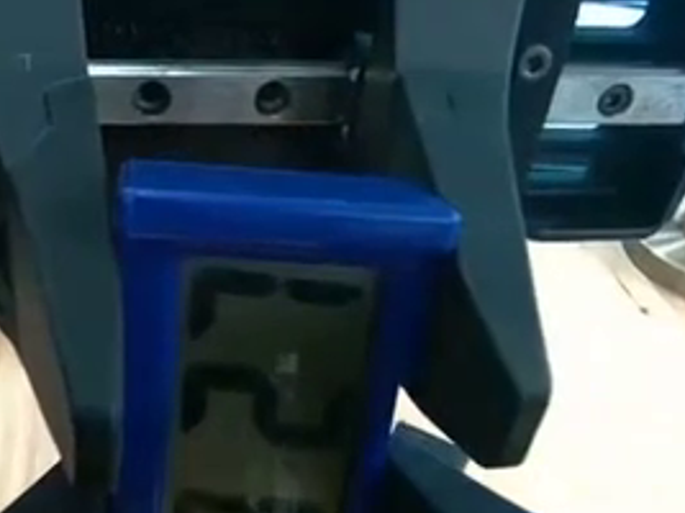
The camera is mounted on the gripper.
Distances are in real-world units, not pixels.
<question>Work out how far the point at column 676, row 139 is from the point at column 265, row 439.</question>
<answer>11 centimeters</answer>
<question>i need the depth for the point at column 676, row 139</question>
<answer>17 centimeters</answer>
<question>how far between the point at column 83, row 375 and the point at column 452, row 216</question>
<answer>4 centimeters</answer>
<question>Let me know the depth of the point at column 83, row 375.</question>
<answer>8 centimeters</answer>
